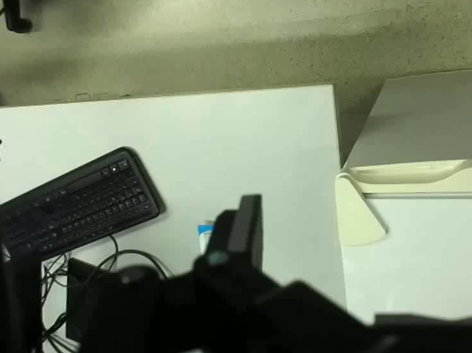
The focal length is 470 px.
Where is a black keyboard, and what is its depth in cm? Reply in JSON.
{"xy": [99, 199], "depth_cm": 104.2}
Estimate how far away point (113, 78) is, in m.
1.80
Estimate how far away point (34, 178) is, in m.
1.06
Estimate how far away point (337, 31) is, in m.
1.51
